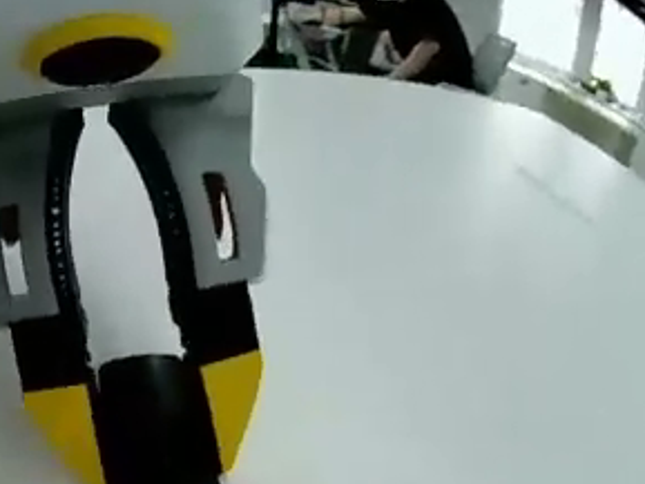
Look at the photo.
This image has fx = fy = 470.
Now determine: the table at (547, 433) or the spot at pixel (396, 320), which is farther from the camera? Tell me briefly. The spot at pixel (396, 320) is farther.
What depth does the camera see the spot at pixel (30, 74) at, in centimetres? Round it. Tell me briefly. Maybe 7 cm.
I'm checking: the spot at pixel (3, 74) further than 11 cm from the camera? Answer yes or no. No.
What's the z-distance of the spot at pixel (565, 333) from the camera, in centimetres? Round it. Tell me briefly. About 29 cm from the camera.
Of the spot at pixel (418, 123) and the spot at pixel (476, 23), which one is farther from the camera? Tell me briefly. Probably the spot at pixel (476, 23).
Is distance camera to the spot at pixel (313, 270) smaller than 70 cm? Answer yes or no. Yes.
